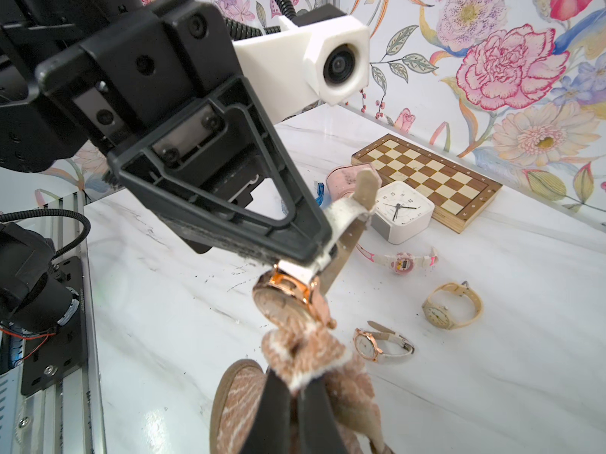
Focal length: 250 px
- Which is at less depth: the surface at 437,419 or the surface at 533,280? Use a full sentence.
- Out of the surface at 437,419 and the surface at 533,280, closest to the camera is the surface at 437,419.
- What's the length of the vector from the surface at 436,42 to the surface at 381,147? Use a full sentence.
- The 3D distance between the surface at 436,42 and the surface at 381,147 comes to 0.230 m.
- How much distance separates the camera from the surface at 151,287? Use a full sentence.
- From the viewpoint of this photo, the surface at 151,287 is 0.394 m away.
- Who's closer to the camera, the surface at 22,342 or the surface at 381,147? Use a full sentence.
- Depth-wise, of the surface at 22,342 and the surface at 381,147, the nearer is the surface at 22,342.
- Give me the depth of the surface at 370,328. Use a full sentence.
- Seen from the camera, the surface at 370,328 lies at a depth of 0.338 m.
